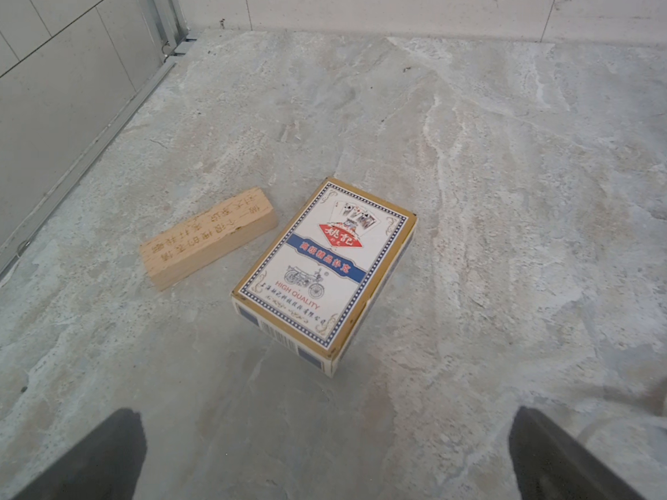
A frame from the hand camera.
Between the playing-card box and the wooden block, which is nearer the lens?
The playing-card box is closer to the camera.
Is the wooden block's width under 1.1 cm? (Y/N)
N
